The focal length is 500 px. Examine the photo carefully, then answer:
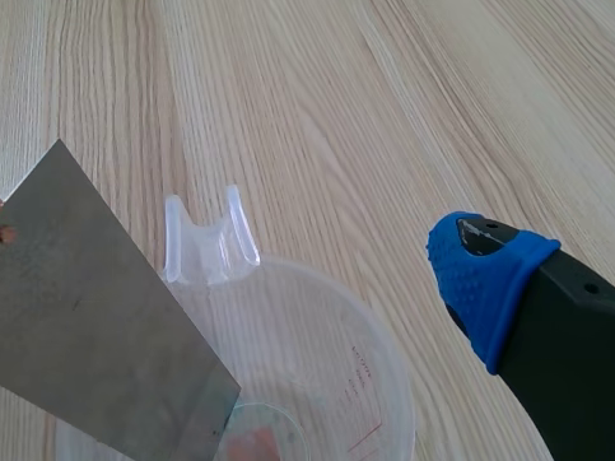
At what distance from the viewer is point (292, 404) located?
216 mm

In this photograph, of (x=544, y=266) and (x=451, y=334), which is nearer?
(x=544, y=266)

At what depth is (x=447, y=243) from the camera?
4.40 inches

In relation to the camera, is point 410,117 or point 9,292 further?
point 410,117

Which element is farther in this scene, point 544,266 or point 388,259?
point 388,259

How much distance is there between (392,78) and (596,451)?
0.29 metres

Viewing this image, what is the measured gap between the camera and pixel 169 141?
29.5cm

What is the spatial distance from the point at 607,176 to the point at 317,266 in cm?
18.3

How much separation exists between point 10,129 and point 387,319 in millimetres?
249

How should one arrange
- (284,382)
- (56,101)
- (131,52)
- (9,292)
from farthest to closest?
1. (131,52)
2. (56,101)
3. (284,382)
4. (9,292)

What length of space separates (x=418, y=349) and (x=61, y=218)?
178 mm

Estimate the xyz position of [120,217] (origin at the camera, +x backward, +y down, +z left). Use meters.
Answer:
(-0.265, -0.007, 0.101)

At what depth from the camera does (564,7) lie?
0.39 meters

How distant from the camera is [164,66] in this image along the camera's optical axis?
1.086 ft

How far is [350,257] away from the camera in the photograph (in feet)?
0.85

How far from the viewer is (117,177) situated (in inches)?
10.99

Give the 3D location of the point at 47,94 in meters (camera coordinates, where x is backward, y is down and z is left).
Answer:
(-0.313, -0.088, 0.168)

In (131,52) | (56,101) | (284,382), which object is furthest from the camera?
(131,52)

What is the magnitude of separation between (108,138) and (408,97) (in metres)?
0.19

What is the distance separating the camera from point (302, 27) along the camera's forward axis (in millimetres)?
361

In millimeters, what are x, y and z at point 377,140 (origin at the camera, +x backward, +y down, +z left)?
(-303, -55, -42)

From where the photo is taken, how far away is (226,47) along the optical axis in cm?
34.5

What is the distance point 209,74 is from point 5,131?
0.13 m
